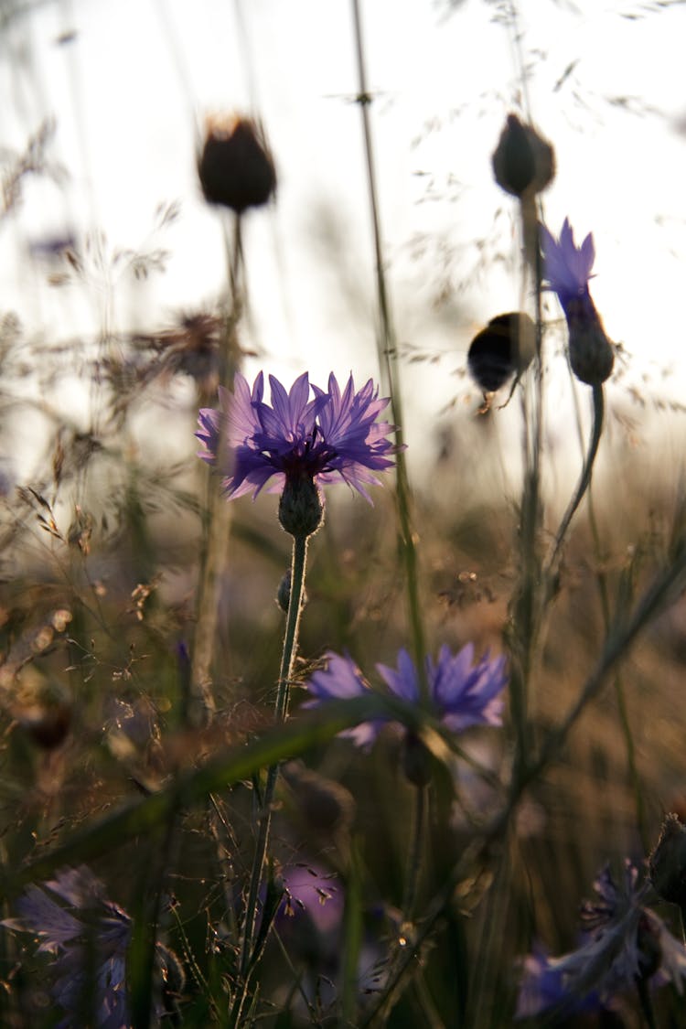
- The flower stem seen at (272, 771) is it farther from camera than the blurred purple flower seen at (444, 682)? Yes or no?
- No.
- Is it the case that the thin green stem seen at (530, 516) is closer to the camera than the purple cornflower seen at (296, 435)? Yes or no?
- Yes.
- What's the range from the camera to the point at (228, 130), in cm?
- 45.9 centimetres.
